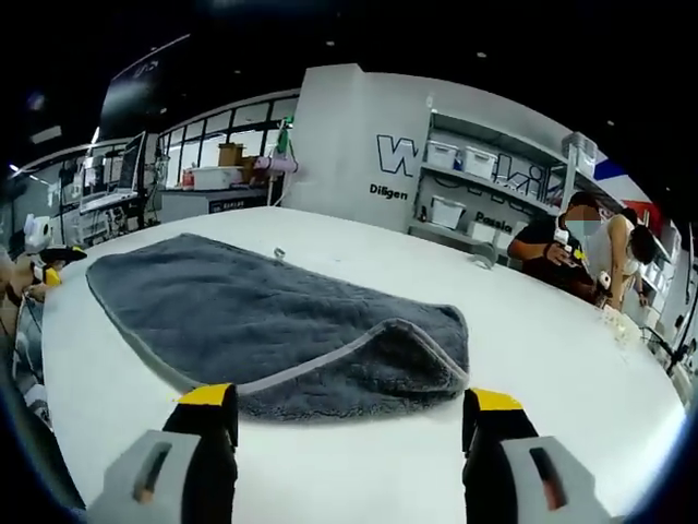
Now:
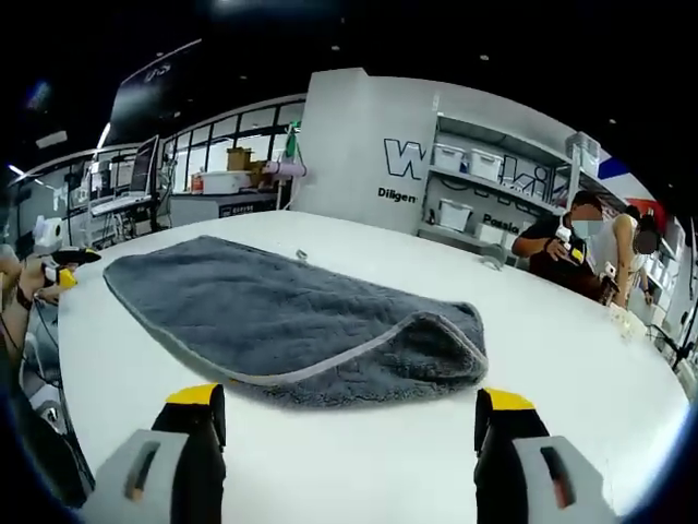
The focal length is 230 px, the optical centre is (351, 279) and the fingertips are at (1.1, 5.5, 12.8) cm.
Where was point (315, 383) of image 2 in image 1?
[271, 396]
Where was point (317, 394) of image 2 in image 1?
[274, 407]
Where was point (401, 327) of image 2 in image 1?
[372, 335]
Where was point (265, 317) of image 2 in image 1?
[233, 319]
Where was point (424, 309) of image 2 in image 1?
[401, 314]
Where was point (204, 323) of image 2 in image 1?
[172, 326]
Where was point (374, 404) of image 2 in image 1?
[336, 420]
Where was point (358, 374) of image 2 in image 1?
[320, 387]
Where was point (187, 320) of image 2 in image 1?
[156, 322]
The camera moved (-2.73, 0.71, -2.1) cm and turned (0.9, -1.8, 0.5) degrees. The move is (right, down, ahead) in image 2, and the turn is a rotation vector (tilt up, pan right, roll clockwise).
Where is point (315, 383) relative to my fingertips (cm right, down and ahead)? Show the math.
Match in image 1: (271, 396)
Lens distortion: too large to triangulate
Estimated depth ≈ 18.7 cm
Right of the camera ≈ -3.2 cm
Down from the camera ≈ 9.2 cm
Offset = (right, down, depth) − fingertips = (-3.2, 9.2, 18.7) − (1.1, 5.5, 12.8) = (-4.3, 3.7, 5.9) cm
Between the fingers? no
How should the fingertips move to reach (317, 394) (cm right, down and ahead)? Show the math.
Match in image 1: (274, 407)
Lens distortion: too large to triangulate
Estimated depth ≈ 18.2 cm
Right of the camera ≈ -2.9 cm
Down from the camera ≈ 10.0 cm
Offset = (right, down, depth) − fingertips = (-2.9, 10.0, 18.2) − (1.1, 5.5, 12.8) = (-4.0, 4.5, 5.4) cm
Between the fingers? no
